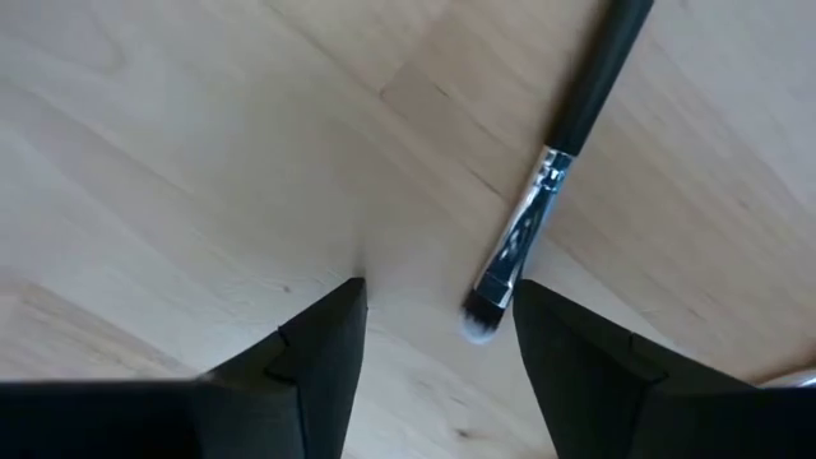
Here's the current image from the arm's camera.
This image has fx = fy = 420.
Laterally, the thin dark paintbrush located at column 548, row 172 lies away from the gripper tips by 2.3 centimetres to the right.
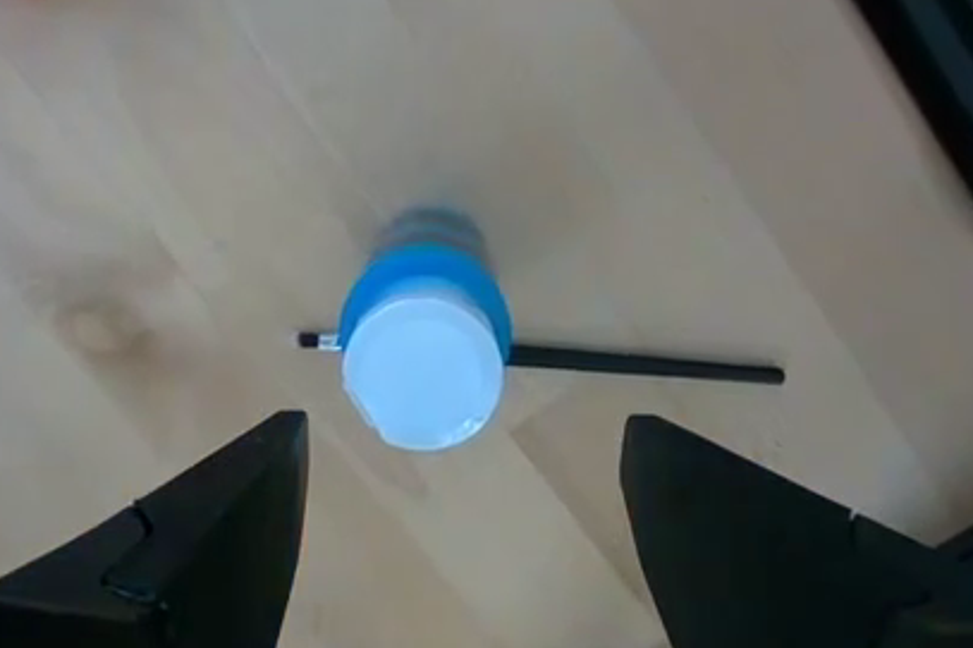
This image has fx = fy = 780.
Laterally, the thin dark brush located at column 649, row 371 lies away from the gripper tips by 6.5 centimetres to the right.
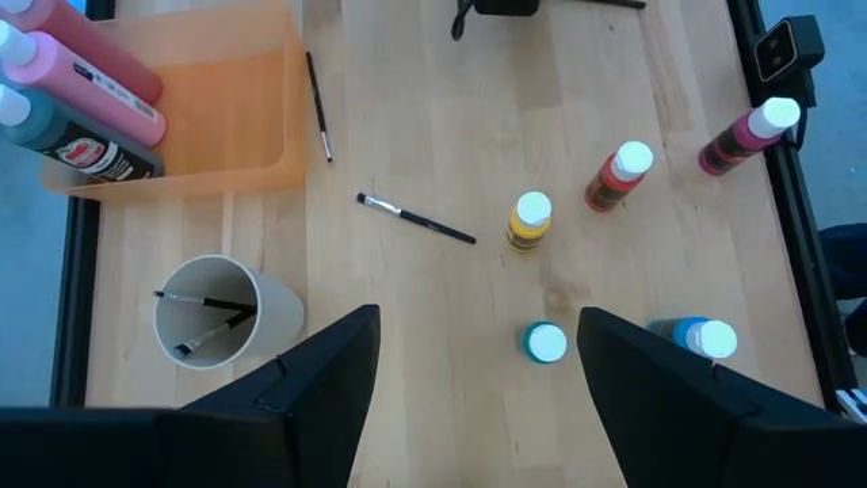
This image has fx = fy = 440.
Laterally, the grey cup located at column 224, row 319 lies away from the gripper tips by 19.5 centimetres to the left.
